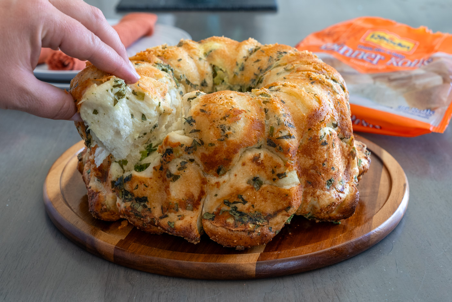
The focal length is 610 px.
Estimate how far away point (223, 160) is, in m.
0.40
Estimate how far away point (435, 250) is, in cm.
43.6
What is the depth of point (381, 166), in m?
0.51
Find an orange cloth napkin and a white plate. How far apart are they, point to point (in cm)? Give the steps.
Orange cloth napkin: at (124, 31), depth ≈ 74.5 cm
White plate: at (132, 49), depth ≈ 76.8 cm
Gap in the image plane ≈ 1.9 cm
Depth gap = 76.8 - 74.5 = 2.3 cm
Distance = √(gap in the image plane² + depth gap²) = √(1.9² + 2.3²) = 3.0 cm
